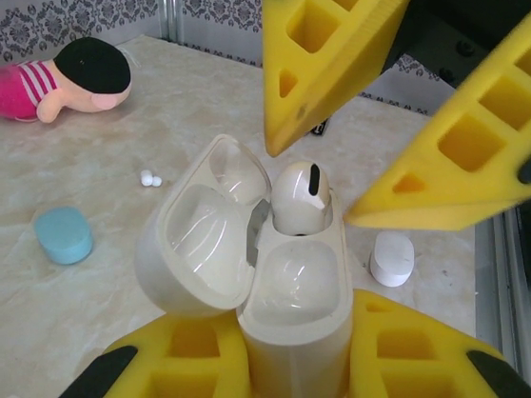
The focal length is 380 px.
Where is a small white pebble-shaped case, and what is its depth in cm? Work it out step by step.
Pixel: (392, 259)
Edge pixels: (370, 257), (414, 261)
Span in pixels = √((414 − 370)² + (261 − 257)²) = 44 px
True span ≈ 4.4 cm
Distance from the camera = focal length × true span / span in pixels = 380 × 4.4 / 44 = 38.0 cm
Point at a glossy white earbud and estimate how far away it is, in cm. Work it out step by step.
Pixel: (302, 196)
Edge pixels: (271, 200), (330, 196)
Span in pixels = √((330 − 271)² + (200 − 196)²) = 59 px
True span ≈ 1.5 cm
Distance from the camera = focal length × true span / span in pixels = 380 × 1.5 / 59 = 9.7 cm
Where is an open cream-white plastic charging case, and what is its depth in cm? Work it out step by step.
Pixel: (286, 317)
Edge pixels: (173, 187), (349, 338)
Span in pixels = √((349 − 173)² + (338 − 187)²) = 232 px
True span ≈ 4.3 cm
Distance from the camera = focal length × true span / span in pixels = 380 × 4.3 / 232 = 7.0 cm
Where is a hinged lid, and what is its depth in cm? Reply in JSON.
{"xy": [194, 246], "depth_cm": 7.0}
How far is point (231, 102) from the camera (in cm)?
62.5
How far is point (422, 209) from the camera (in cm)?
8.1
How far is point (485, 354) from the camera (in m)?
0.062
